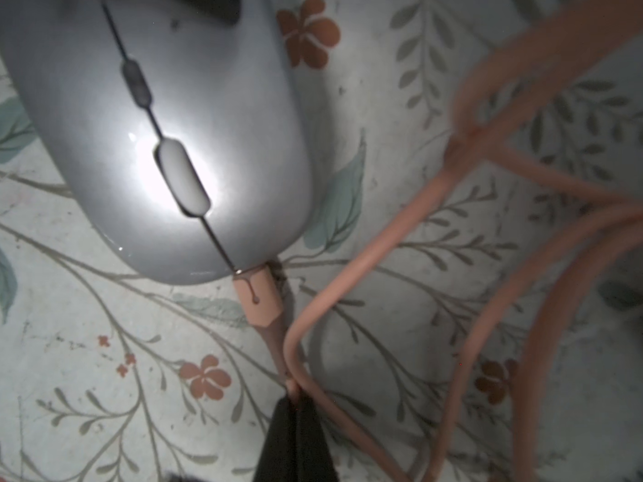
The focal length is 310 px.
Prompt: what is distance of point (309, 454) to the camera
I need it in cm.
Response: approx. 7.0 cm

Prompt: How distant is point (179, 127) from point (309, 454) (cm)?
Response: approx. 7.4 cm

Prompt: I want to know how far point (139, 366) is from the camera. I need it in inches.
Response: approx. 3.7 in

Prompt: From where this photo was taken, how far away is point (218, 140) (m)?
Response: approx. 0.066 m

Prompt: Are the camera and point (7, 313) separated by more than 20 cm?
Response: no

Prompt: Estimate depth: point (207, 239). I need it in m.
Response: approx. 0.071 m

